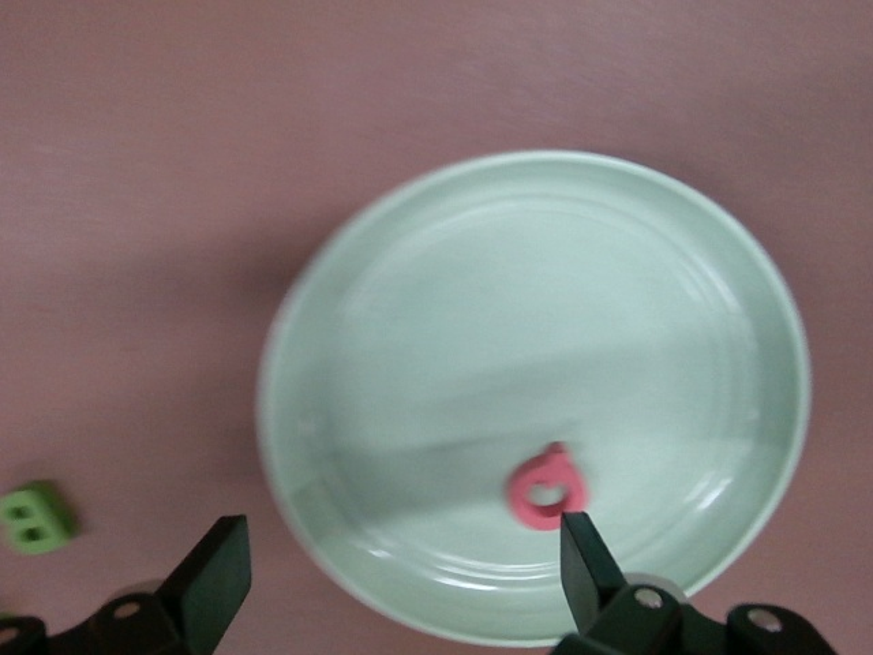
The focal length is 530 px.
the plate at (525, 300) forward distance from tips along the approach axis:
45 mm.
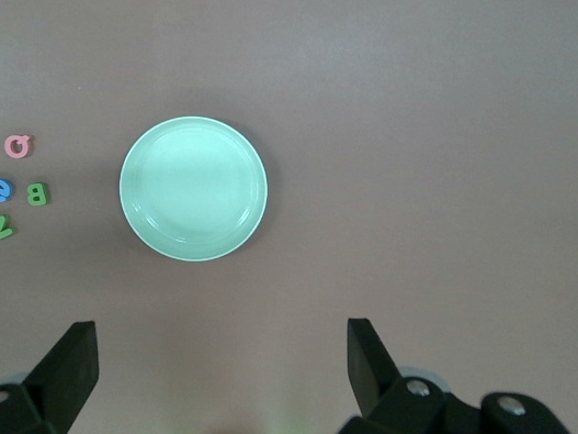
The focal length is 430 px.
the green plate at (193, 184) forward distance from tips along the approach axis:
429 mm.
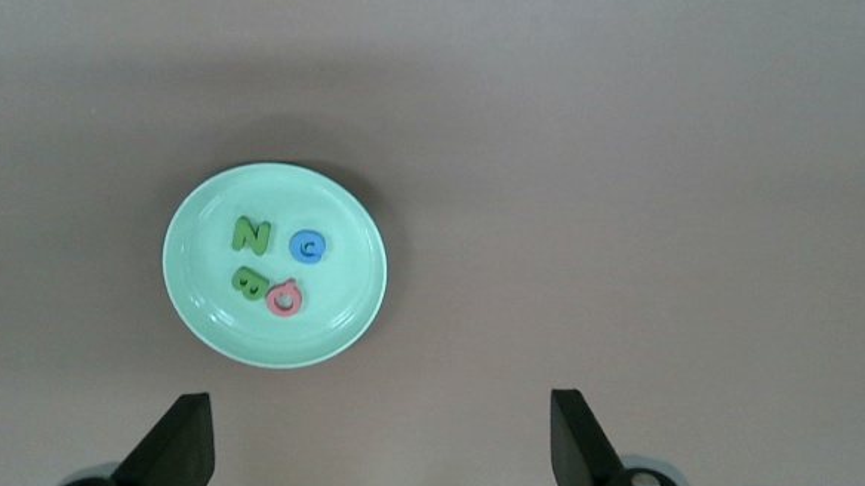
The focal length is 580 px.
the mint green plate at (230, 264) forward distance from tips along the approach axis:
364 mm.
